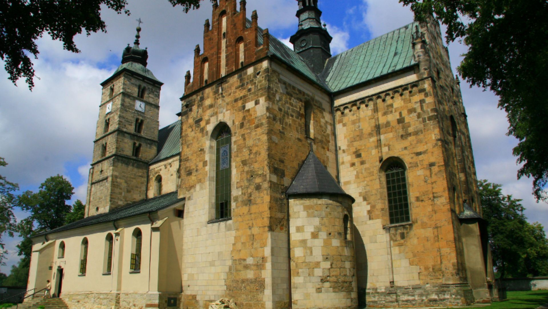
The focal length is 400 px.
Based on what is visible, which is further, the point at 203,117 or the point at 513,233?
the point at 513,233

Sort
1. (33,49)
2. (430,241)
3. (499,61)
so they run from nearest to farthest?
(33,49) < (499,61) < (430,241)

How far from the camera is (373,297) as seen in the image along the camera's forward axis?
1806 centimetres

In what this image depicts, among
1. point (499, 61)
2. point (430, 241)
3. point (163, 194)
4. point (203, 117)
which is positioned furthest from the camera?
point (163, 194)

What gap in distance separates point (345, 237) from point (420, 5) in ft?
30.0

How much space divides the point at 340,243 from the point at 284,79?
8036 millimetres

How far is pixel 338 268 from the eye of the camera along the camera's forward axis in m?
15.8

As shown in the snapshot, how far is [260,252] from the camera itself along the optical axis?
15945 mm

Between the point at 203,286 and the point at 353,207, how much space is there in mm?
7984

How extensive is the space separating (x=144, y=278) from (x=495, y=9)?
17.5 meters

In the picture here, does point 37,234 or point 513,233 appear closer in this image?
point 37,234

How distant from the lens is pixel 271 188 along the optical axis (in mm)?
16578

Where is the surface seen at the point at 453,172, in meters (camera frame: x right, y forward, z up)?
(8.66, 19.33, -0.86)

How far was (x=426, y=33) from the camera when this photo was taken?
69.4 ft

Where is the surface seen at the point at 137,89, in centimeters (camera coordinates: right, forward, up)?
(-1257, 3709, 595)

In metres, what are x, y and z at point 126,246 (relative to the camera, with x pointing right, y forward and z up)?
(-7.61, 20.69, -4.73)

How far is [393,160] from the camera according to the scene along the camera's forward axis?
19.4 metres

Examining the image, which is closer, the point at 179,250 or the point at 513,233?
the point at 179,250

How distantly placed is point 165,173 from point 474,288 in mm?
24025

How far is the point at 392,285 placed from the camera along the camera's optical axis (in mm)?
17625

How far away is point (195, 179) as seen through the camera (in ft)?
65.3

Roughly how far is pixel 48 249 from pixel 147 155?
37.6 feet

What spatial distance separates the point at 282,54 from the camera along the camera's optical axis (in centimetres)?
2214
